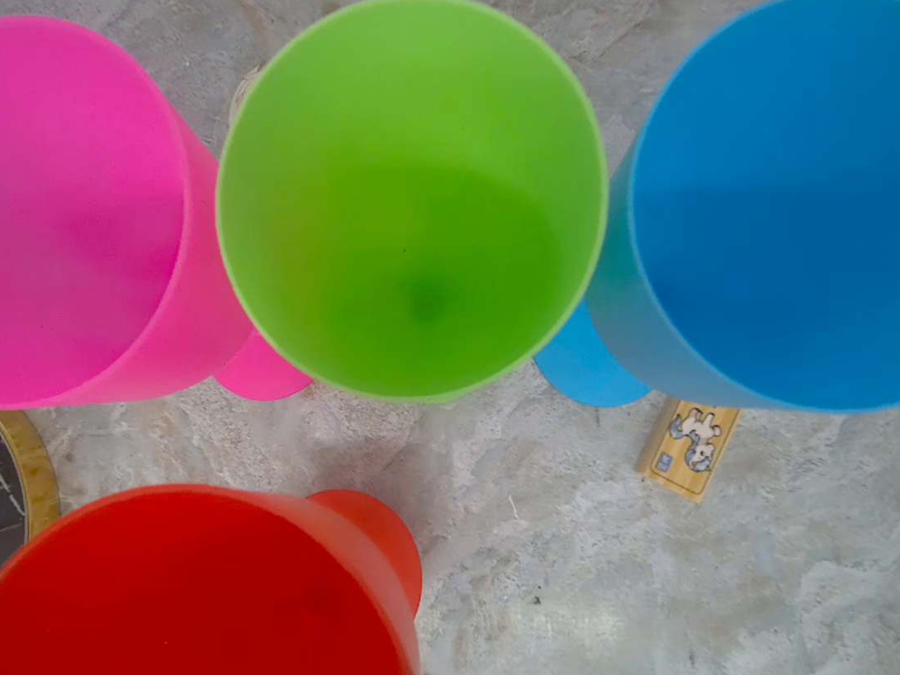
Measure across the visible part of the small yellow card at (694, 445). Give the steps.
Actual size ≈ 3.3 cm
Edges: (654, 428), (721, 457)
Apparent size = √((721 - 654)² + (457 - 428)²) = 73 px
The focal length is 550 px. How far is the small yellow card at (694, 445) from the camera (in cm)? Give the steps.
Depth = focal length × actual size / apparent size = 550 × 3.3 / 73 = 24.9 cm
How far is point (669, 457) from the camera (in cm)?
26.1
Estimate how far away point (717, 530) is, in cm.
27.2
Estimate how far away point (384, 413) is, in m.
0.284
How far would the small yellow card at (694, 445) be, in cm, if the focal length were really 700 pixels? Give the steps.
Depth = focal length × actual size / apparent size = 700 × 3.3 / 73 = 31.6 cm
